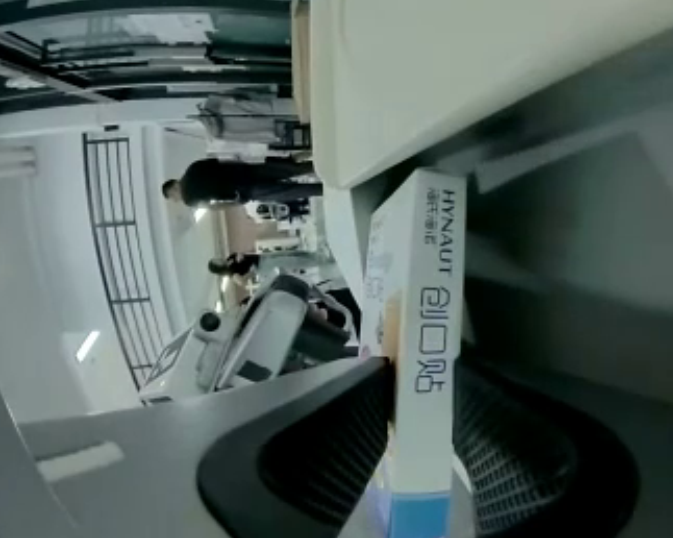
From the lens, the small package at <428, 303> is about 4.2 in away.
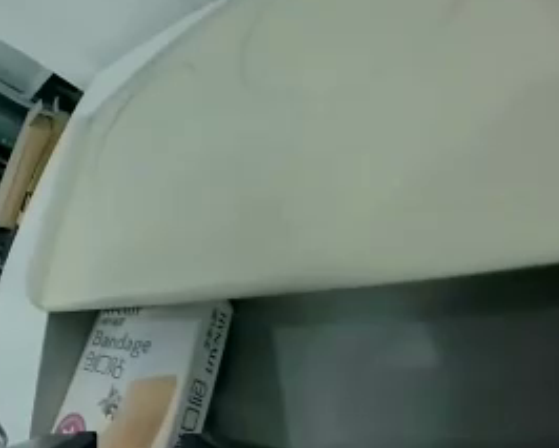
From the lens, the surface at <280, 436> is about 4.4 in away.
